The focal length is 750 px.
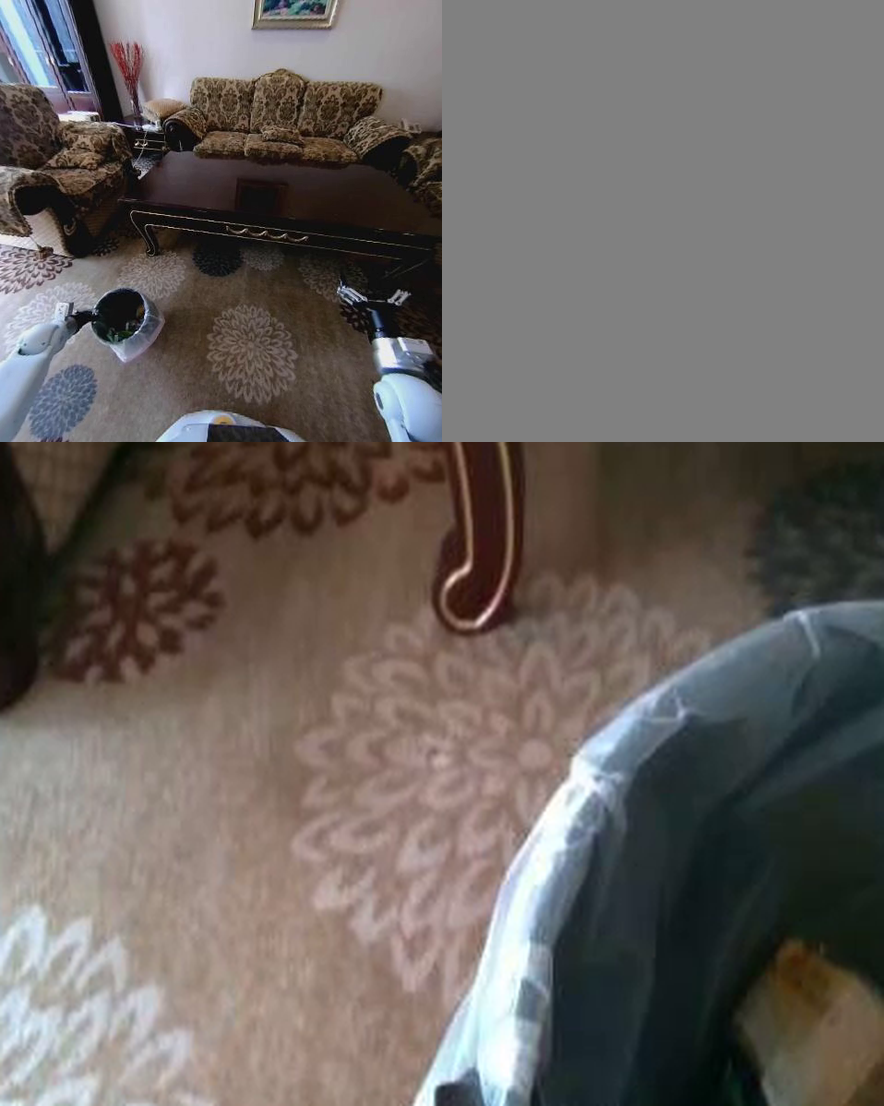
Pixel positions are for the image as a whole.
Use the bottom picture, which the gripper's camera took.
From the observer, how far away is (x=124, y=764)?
74.1 centimetres

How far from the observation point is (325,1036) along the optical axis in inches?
21.71

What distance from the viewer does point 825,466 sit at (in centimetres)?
93.8

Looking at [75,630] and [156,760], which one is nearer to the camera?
[156,760]

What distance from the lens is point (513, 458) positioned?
71.9 centimetres

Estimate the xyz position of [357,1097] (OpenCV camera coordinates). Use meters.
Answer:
(-0.061, 0.176, 0.521)

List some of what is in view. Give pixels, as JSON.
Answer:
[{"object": "white liner", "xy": [519, 1011]}]

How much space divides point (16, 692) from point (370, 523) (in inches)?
16.96

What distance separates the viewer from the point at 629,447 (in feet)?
3.25

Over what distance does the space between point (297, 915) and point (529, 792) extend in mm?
224

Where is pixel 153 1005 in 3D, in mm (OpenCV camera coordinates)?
(-228, 138, 578)

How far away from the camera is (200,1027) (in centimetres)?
56.4

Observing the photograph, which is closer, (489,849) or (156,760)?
(489,849)

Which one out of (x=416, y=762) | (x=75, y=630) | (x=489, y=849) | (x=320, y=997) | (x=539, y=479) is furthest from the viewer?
(x=539, y=479)

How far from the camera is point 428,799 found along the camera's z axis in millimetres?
684

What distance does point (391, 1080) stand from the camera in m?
0.53

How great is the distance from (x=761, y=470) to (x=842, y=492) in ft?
0.31

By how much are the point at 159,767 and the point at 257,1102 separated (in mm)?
315
